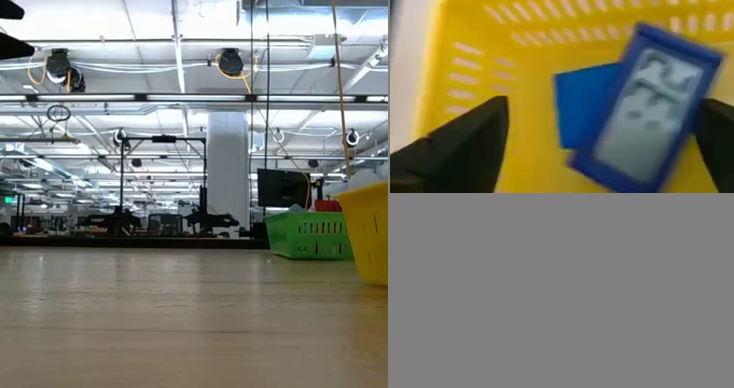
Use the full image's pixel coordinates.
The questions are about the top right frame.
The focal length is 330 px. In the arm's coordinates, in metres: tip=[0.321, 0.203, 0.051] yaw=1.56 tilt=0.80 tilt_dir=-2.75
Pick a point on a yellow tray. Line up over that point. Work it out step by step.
Yellow tray: at (547, 2)
Spot straight below the gripper: (632, 131)
Error right in the image ≈ -0.023 m
Error up in the image ≈ 0.049 m
Image right, in the arm's axes = (cos(yaw), sin(yaw)) = (cos(1.56), sin(1.56)) = (0.011, 1.000)
Image up, in the arm's axes = (-sin(yaw), cos(yaw)) = (-1.000, 0.011)
Move = error right · image right + error up · image up = -0.023 · (0.011, 1.000) + 0.049 · (-1.000, 0.011) = (-0.049, -0.022) m
Target = tip + move = (0.321, 0.203) + (-0.049, -0.022) = (0.272, 0.181) m
Length of the move = √((-0.049)² + (-0.022)²) = 0.054 m
Lined up already (within 0.02 m)? 0.054 ≥ 0.02, so no
